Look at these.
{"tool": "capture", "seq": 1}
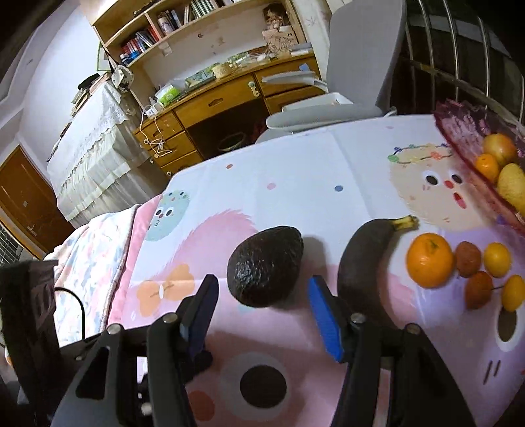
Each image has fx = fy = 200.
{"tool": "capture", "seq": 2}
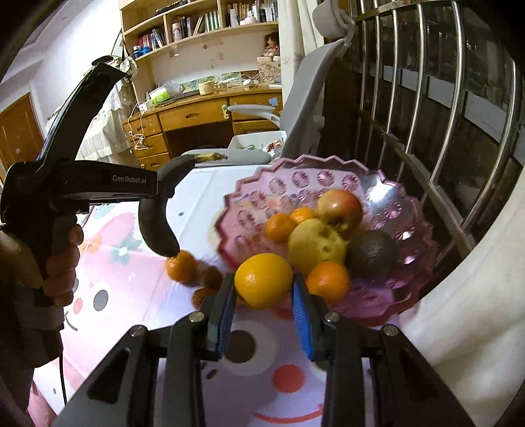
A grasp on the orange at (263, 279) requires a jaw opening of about 3.4 centimetres.
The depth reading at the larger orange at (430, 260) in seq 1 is 10.9 centimetres.
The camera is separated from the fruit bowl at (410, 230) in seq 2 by 21.9 centimetres.
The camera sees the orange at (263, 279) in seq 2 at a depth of 10.6 centimetres.
